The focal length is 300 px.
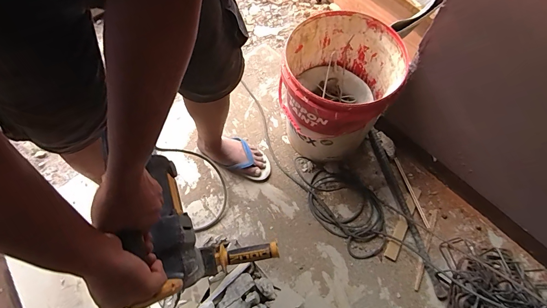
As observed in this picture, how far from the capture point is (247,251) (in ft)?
2.10

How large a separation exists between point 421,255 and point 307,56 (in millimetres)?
684

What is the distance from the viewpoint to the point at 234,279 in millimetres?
860

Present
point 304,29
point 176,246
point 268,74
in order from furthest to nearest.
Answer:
1. point 268,74
2. point 304,29
3. point 176,246

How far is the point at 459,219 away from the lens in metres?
0.97

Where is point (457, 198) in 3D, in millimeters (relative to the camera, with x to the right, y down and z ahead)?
(607, 147, 996)

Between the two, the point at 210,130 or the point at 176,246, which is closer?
the point at 176,246

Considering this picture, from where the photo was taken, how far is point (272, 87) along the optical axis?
1174mm

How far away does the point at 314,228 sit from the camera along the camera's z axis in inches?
37.30

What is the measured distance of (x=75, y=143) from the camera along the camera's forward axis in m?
0.61

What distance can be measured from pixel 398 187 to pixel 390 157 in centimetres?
10.7

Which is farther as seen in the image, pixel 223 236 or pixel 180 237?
pixel 223 236

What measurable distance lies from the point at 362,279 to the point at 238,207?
16.94 inches

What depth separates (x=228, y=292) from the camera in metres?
0.85

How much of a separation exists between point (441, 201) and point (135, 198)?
0.95 m

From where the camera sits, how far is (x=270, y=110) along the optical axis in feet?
3.69

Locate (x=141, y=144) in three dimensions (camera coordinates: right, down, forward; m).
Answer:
(-0.146, -0.011, 0.333)

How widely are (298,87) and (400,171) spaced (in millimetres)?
519

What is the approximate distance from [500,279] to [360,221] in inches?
16.14

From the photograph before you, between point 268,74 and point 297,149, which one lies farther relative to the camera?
point 268,74

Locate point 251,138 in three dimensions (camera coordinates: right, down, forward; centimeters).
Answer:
(-7.8, -5.6, 108.4)

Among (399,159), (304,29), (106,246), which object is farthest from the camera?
(399,159)

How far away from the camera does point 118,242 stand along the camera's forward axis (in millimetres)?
354
